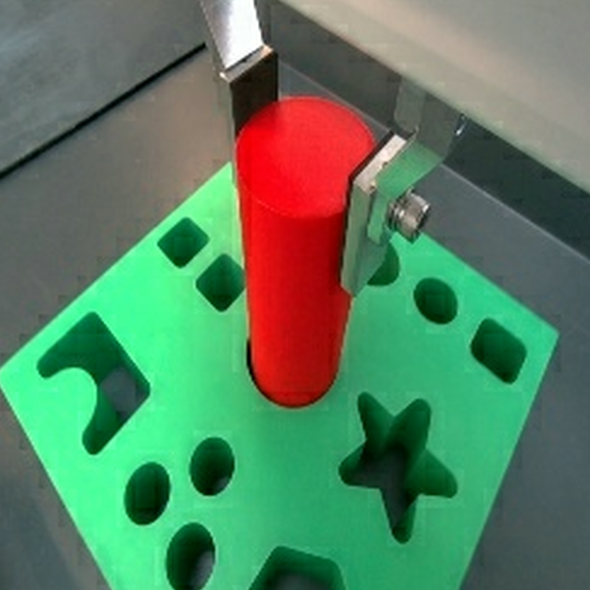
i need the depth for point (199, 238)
258 mm
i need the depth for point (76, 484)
174 mm
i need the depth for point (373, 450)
226 mm
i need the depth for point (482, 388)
203 mm
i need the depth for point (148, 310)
220 mm
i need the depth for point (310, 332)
152 mm
